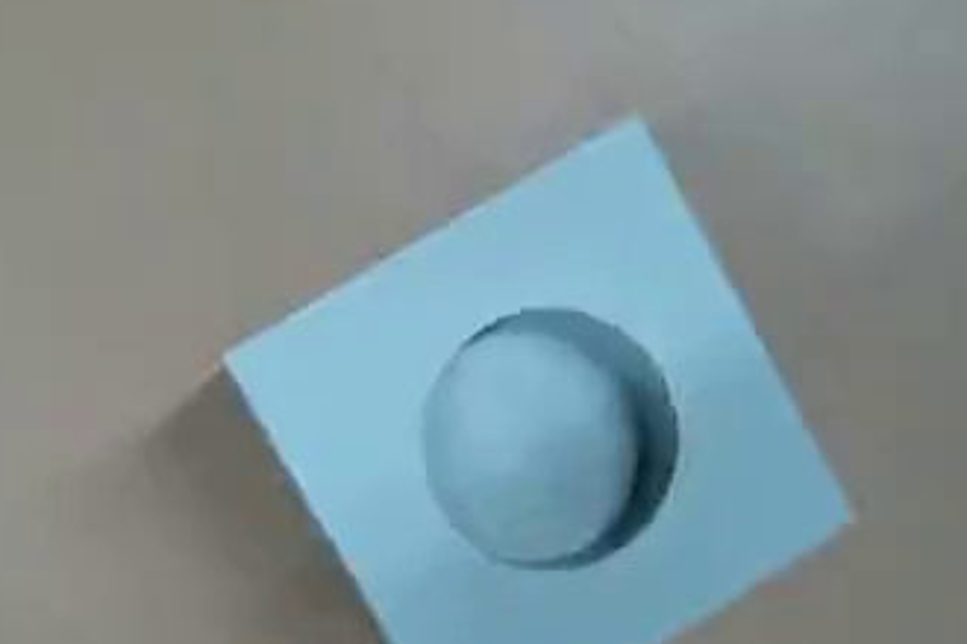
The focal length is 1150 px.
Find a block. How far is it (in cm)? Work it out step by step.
Location: (539, 430)
Edge pixels: (342, 561), (750, 322)
Size in the image = sqrt((750 - 342)^2 + (561 - 322)^2) = 473 px
True size ≈ 8.9 cm
Distance from the camera = focal length * true size / size in the image = 1150 * 8.9 / 473 = 21.6 cm
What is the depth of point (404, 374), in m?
0.210
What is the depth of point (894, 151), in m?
0.300
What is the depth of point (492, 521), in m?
0.224
